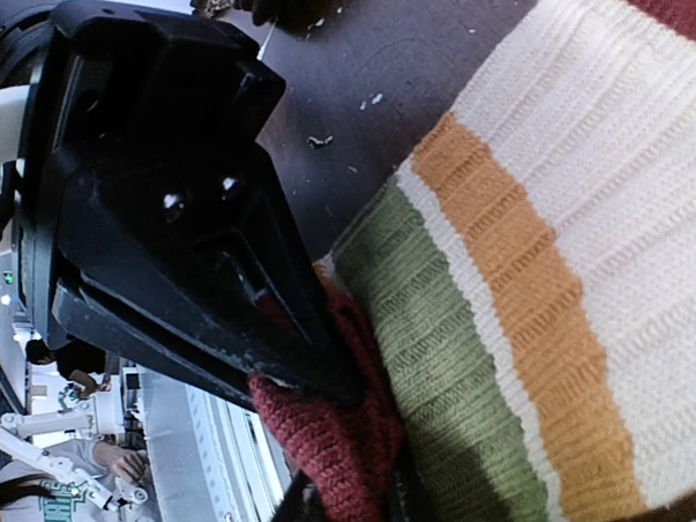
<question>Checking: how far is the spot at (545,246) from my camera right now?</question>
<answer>2.5 inches</answer>
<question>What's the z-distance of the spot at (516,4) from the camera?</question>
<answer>2.9 inches</answer>
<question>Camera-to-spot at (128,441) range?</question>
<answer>30.8 inches</answer>
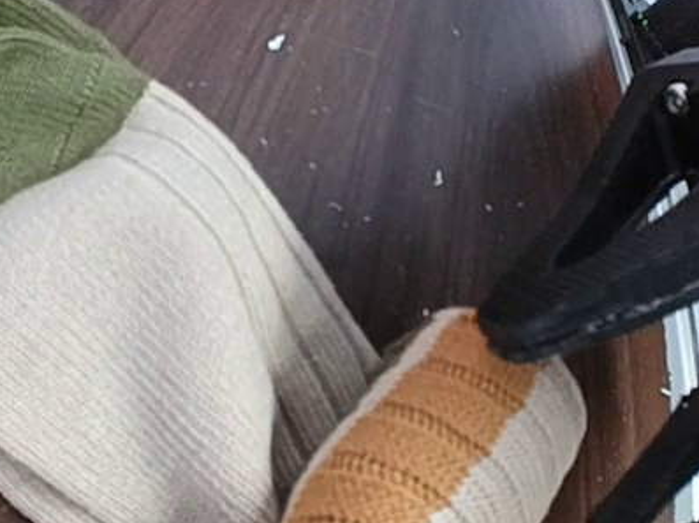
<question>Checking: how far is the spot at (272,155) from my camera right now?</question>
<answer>5.9 inches</answer>
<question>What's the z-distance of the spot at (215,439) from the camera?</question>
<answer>3.5 inches</answer>
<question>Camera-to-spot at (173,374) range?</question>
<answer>3.5 inches</answer>
